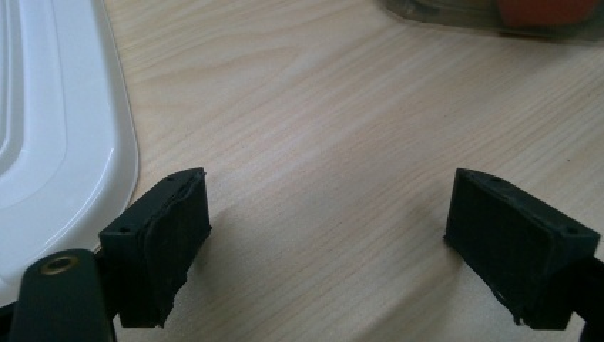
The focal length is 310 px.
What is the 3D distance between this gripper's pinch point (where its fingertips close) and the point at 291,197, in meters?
0.01

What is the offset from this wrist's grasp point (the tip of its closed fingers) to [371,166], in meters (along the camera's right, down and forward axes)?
(0.017, -0.009, 0.005)

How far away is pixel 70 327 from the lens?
0.146ft

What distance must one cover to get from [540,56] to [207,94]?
15.6 cm

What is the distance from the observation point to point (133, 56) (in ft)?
0.47

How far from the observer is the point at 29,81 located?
0.431ft

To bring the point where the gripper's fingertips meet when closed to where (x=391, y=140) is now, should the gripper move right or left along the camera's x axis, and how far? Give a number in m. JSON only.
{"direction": "right", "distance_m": 0.026}

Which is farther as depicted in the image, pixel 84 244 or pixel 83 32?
pixel 83 32

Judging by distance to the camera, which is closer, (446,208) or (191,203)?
(191,203)

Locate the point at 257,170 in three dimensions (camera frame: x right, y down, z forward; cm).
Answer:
(-1.7, 0.0, 11.8)

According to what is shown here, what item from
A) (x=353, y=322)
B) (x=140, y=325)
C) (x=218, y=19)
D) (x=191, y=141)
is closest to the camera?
(x=140, y=325)

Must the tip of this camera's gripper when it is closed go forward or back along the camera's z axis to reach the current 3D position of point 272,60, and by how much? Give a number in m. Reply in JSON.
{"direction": "forward", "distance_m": 0.030}

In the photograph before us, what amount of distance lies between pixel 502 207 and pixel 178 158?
0.354 feet

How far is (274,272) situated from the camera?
10.1cm

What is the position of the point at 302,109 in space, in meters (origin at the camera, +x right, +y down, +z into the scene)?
(0.000, -0.026, 0.131)

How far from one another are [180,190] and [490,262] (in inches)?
3.18

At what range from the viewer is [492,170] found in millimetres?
118

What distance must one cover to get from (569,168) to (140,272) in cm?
14.8

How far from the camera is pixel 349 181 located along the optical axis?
0.380 ft

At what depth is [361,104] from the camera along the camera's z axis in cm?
13.2

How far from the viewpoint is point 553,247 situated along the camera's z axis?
62mm

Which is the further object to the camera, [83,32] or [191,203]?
[83,32]

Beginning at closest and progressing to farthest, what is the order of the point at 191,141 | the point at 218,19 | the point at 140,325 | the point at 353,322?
the point at 140,325
the point at 353,322
the point at 191,141
the point at 218,19

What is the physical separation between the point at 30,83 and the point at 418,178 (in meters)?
0.17

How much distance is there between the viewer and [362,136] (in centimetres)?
12.5

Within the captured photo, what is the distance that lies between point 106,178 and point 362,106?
0.10 m

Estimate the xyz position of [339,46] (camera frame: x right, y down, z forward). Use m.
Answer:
(0.018, -0.060, 0.148)
